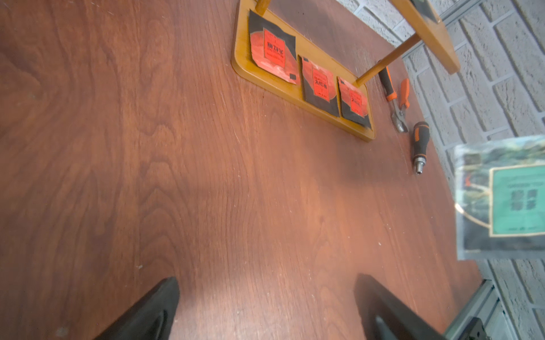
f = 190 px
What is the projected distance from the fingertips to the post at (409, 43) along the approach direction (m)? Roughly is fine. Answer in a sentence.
The along-axis distance from the fingertips to the post at (409, 43) works out to 0.31m.
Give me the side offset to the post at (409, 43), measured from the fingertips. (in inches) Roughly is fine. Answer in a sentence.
The side offset from the fingertips to the post at (409, 43) works out to 9in right.
